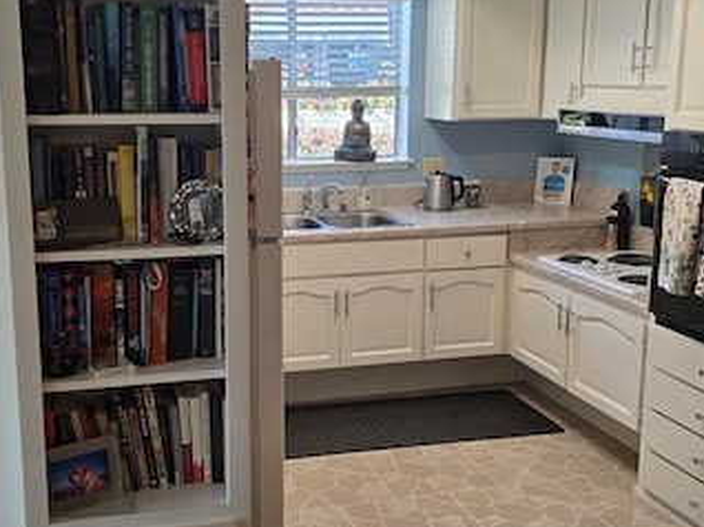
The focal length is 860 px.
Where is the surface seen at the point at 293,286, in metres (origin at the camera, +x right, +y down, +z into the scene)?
(-0.28, 0.11, 3.98)

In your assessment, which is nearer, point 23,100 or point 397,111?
point 23,100

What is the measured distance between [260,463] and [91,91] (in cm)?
114

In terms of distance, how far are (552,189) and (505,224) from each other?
70 centimetres

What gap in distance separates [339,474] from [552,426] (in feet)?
3.80

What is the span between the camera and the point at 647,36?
370 centimetres

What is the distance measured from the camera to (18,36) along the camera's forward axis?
169 cm

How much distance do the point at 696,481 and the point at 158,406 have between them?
205cm

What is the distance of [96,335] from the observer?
2016 mm

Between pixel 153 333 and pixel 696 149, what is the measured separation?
2.03m

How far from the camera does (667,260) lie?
315 centimetres

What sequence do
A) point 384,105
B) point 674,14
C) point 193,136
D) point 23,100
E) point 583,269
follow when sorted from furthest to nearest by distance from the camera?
1. point 384,105
2. point 583,269
3. point 674,14
4. point 193,136
5. point 23,100

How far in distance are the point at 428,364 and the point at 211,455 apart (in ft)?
8.27

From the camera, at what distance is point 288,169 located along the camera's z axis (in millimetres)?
4531

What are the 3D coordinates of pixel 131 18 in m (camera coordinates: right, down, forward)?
(-0.49, -0.55, 1.88)

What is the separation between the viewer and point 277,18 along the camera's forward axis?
4.44 m

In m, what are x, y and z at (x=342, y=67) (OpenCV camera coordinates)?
(-0.06, -1.05, 4.62)

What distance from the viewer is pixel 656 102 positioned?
12.0ft

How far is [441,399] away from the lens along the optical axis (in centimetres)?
452

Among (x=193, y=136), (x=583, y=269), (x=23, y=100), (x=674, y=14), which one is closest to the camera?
(x=23, y=100)

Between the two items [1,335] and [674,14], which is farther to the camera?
[674,14]

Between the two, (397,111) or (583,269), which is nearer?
(583,269)

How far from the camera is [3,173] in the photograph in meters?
1.82
